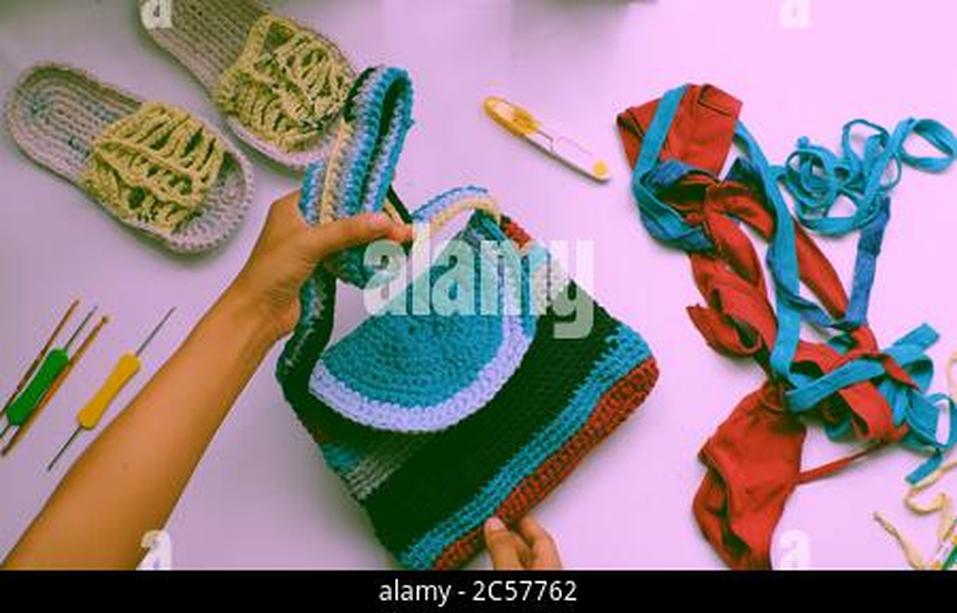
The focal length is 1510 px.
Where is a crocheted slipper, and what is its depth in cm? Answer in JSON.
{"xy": [132, 156], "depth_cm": 139.6}
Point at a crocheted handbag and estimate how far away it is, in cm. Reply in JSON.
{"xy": [447, 367], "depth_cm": 123.6}
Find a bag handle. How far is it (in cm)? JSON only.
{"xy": [362, 194], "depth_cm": 120.2}
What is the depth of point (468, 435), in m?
1.26
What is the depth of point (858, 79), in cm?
142.2
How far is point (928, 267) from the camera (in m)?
1.35
